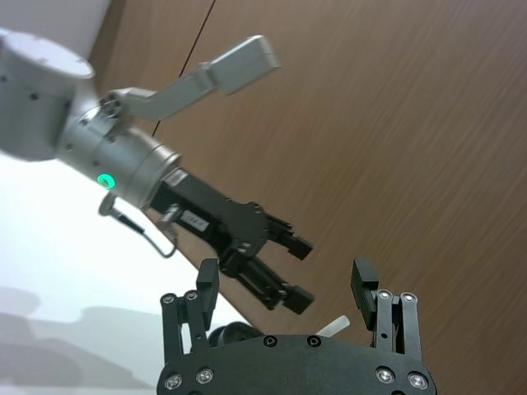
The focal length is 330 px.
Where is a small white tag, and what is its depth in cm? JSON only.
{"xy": [189, 217], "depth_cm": 25.8}
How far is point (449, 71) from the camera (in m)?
0.41
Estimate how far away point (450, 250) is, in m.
0.41
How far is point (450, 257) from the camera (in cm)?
40.5
